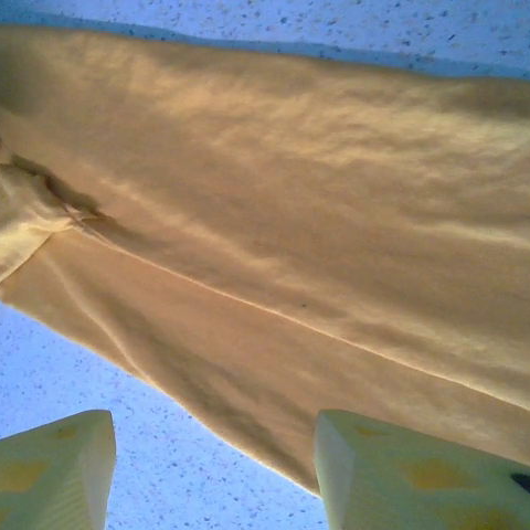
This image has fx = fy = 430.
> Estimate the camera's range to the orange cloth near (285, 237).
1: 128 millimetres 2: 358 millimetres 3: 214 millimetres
3
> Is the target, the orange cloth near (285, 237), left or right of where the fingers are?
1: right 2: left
1
